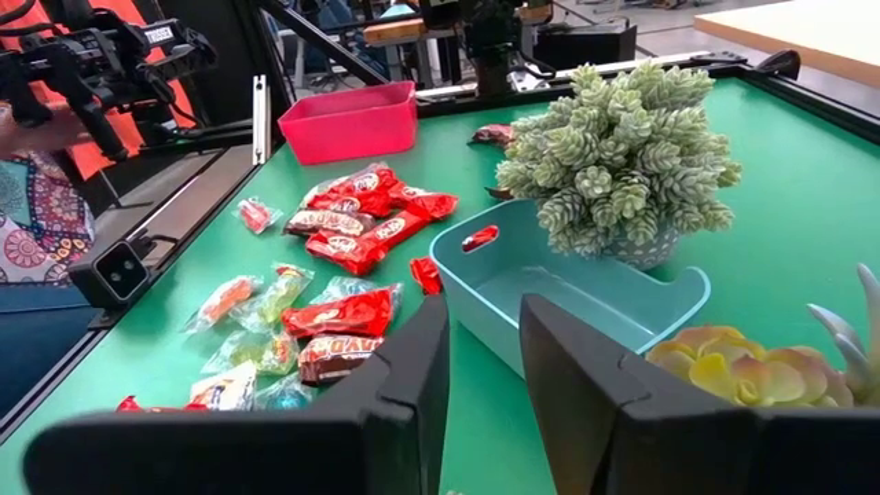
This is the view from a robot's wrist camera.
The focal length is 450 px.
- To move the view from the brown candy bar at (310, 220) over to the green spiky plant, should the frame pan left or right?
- Right
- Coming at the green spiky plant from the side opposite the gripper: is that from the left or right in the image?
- Right
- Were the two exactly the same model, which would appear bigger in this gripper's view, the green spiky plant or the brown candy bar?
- The green spiky plant
